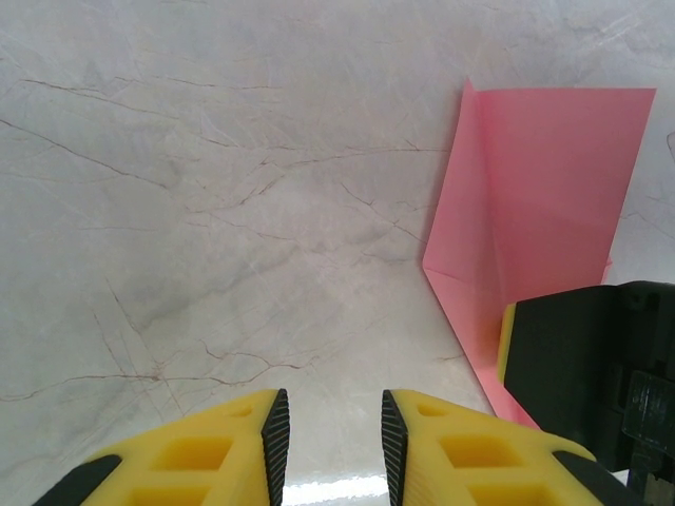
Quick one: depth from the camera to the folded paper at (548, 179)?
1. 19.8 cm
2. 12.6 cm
1

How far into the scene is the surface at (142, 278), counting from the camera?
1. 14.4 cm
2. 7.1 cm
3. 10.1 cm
1

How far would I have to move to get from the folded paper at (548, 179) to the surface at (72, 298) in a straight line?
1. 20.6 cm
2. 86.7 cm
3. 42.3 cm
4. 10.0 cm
1

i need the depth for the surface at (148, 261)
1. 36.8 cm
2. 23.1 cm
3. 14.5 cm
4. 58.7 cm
3

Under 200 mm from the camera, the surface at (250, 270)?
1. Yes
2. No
1

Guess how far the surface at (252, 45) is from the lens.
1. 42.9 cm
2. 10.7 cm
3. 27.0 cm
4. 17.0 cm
4

